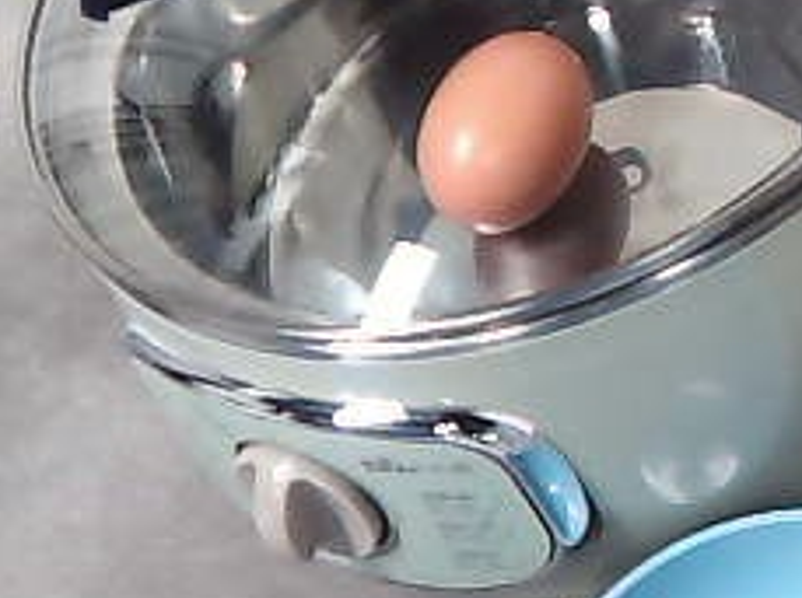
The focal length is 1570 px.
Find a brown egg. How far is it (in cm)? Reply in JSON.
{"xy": [509, 113], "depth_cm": 40.2}
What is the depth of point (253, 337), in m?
0.33
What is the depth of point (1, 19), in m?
0.66
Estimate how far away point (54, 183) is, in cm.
38.1
